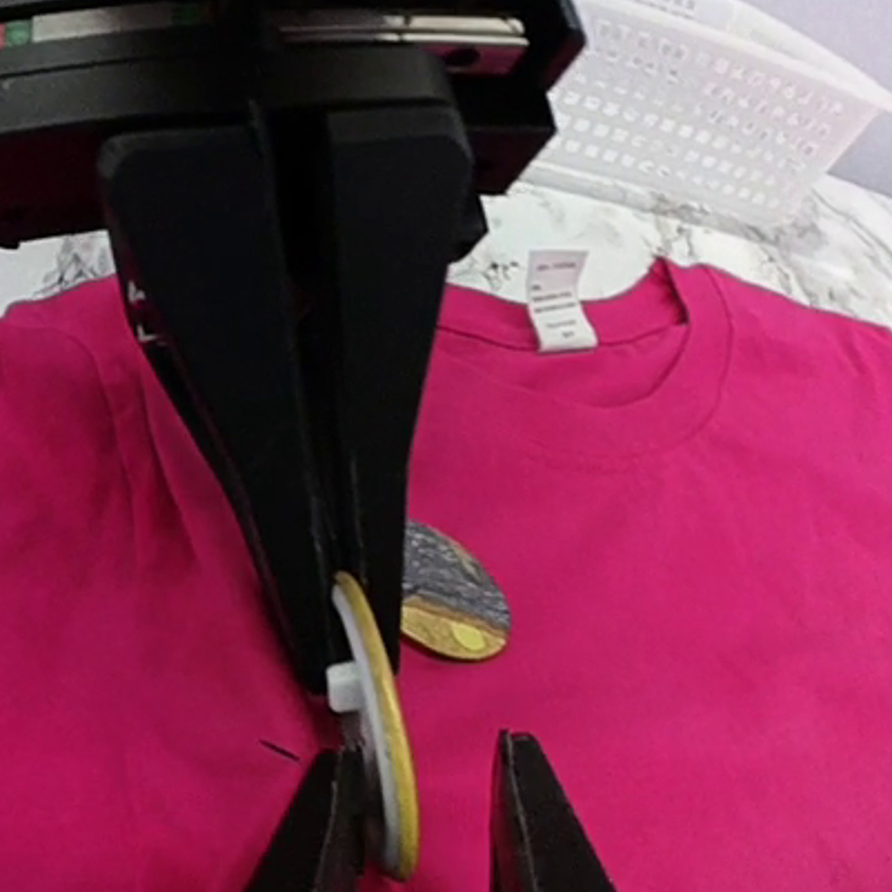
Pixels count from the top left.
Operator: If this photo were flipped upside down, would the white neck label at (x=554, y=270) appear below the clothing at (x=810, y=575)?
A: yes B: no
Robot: A
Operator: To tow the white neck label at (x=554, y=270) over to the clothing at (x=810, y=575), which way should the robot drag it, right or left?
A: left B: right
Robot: B
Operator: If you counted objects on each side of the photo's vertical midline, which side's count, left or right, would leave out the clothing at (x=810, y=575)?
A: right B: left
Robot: B
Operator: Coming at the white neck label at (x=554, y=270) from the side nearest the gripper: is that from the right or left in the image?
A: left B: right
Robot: A
